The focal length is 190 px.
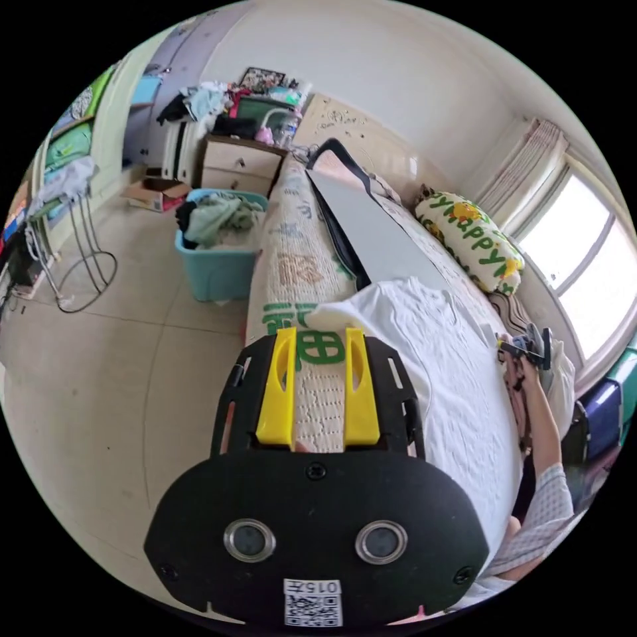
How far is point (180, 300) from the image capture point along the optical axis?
2.038 feet

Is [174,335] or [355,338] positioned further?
[174,335]

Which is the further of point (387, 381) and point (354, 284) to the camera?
point (354, 284)

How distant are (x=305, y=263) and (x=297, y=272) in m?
0.028

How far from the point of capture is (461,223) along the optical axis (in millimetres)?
1068

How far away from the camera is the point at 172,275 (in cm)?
66.4

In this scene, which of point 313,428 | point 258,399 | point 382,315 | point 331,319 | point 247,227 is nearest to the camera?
point 258,399

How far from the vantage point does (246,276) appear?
62.2 cm

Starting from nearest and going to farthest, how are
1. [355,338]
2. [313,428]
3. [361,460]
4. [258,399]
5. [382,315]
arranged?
[361,460] < [258,399] < [355,338] < [313,428] < [382,315]

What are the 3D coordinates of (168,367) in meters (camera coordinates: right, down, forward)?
(-0.503, 0.138, 0.480)

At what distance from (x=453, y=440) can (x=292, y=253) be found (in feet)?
1.335

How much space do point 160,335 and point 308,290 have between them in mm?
623

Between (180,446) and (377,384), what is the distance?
2.026 ft

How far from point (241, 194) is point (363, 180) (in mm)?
840

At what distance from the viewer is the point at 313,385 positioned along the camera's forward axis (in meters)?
0.183

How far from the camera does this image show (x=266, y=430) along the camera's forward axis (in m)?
0.062

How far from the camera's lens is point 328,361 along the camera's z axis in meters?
0.204

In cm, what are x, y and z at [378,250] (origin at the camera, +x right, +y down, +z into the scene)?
(13.7, -18.3, 42.1)

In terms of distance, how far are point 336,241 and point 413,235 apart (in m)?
0.746

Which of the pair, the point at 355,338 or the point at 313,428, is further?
the point at 313,428

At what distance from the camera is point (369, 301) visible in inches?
10.60

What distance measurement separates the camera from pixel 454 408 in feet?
0.807

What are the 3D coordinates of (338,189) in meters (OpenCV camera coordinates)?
(0.074, -0.610, 0.703)
